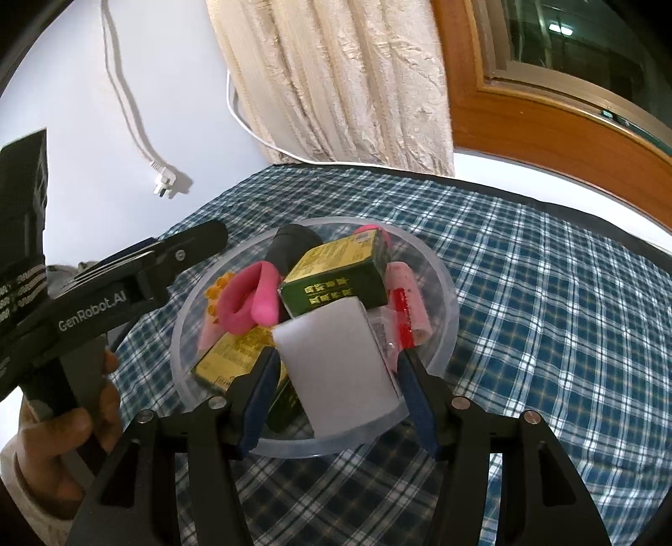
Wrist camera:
- the white block at (336, 361) depth value (mm): 98
- the bowl at (441, 336) depth from viewpoint (mm): 143
- estimated depth of the spot at pixel (170, 396) (mm): 176
